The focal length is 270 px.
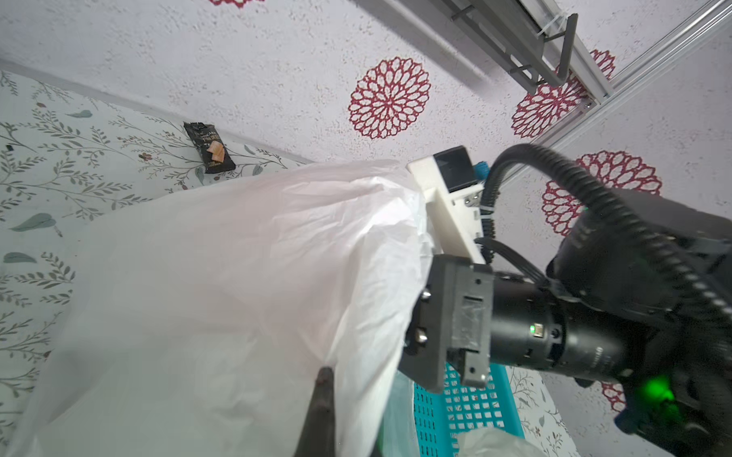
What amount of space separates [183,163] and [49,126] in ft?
0.495

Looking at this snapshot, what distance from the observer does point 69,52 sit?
33.9 centimetres

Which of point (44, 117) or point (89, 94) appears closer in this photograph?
point (44, 117)

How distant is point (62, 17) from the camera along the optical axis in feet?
1.021

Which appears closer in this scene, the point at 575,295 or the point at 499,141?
the point at 575,295

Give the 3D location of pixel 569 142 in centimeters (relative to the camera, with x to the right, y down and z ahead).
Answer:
(52.9, -21.2, 76.5)

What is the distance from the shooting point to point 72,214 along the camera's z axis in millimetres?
273

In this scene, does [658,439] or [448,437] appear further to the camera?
[448,437]

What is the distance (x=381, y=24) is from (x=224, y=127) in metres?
0.331

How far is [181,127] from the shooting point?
0.422 metres

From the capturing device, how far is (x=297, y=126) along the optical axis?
548mm

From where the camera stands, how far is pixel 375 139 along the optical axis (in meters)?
0.643

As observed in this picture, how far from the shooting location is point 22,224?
24.2 cm

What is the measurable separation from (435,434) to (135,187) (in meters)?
0.534

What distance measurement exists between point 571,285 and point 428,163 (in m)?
0.108

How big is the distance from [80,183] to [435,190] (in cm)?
40.5

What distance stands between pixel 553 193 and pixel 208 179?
83.9 centimetres

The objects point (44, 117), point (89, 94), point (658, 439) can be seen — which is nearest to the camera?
point (658, 439)

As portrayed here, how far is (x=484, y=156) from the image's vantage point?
80.0 cm

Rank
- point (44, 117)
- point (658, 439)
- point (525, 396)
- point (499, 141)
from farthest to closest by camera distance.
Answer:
point (499, 141)
point (525, 396)
point (44, 117)
point (658, 439)

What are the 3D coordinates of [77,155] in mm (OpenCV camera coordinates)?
(-366, -87, 306)

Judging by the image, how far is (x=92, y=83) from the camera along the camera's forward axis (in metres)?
0.374

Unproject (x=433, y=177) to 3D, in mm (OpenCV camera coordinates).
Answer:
(42, -31, 178)
